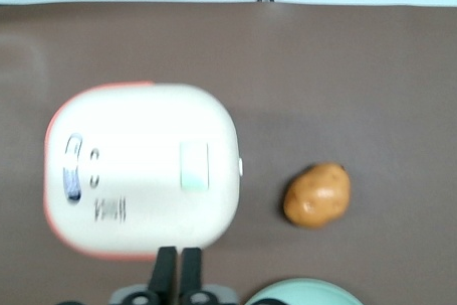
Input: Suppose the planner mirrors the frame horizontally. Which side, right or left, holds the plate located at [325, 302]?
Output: left
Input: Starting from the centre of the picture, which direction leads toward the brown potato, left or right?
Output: right
